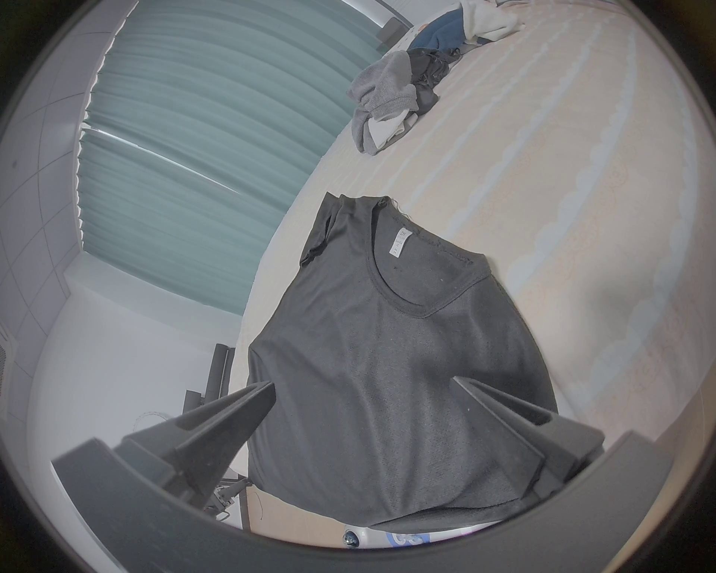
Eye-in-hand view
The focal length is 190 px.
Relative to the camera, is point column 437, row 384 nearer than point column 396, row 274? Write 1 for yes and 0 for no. 1
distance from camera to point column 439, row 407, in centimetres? Depth: 11.0 cm.
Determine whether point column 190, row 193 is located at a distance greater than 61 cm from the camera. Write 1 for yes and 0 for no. 1
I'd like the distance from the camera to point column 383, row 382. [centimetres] 15.3 cm or so.
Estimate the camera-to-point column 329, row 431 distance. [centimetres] Estimated at 17.7 cm.
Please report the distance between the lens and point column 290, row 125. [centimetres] Depth: 113.0 cm.
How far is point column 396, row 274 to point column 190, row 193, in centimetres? The distance is about 203.1 cm.
